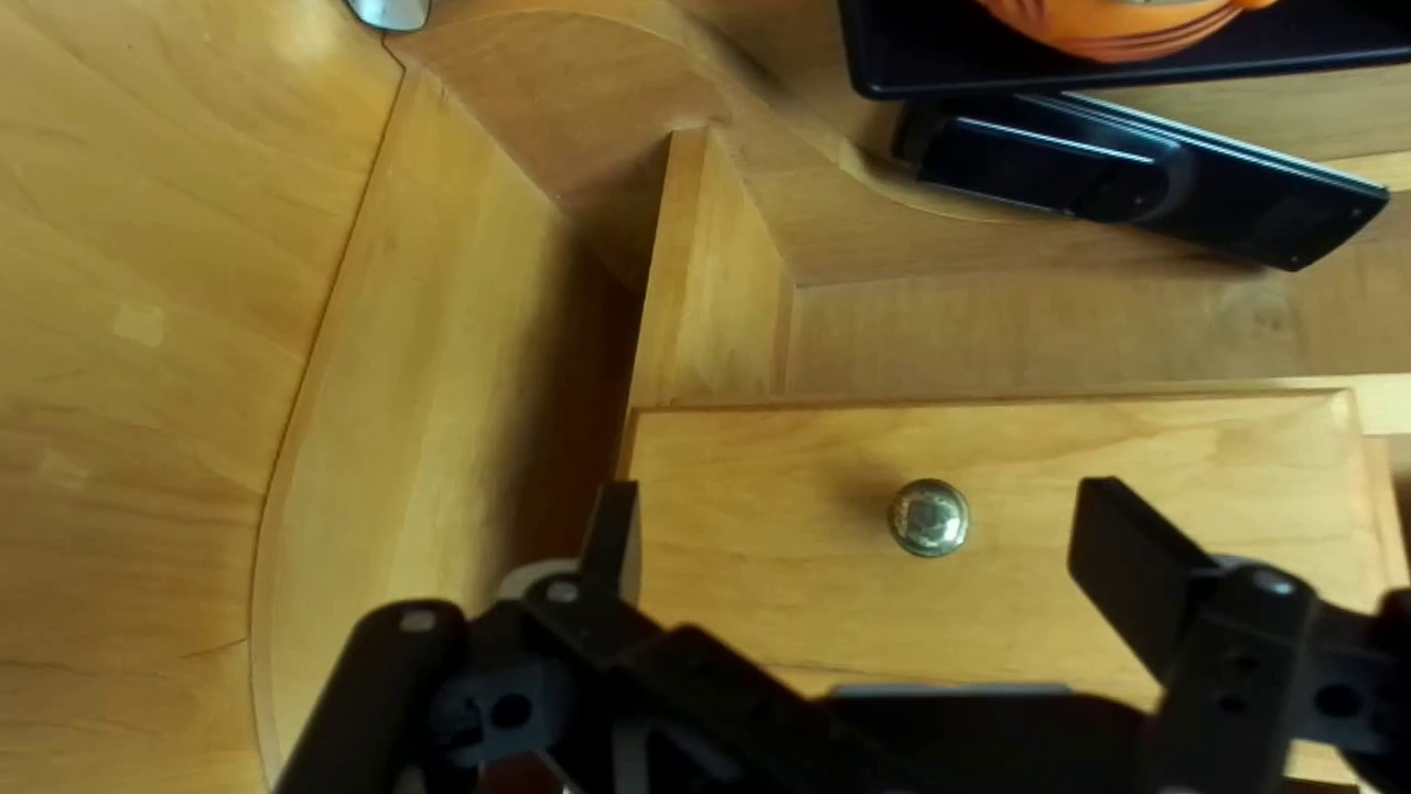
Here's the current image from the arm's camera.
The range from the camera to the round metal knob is 0.216 meters.
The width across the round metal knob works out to 0.021 meters.
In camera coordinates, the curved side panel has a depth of 0.297 meters.
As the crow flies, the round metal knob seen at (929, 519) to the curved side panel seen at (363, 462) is 0.203 meters.
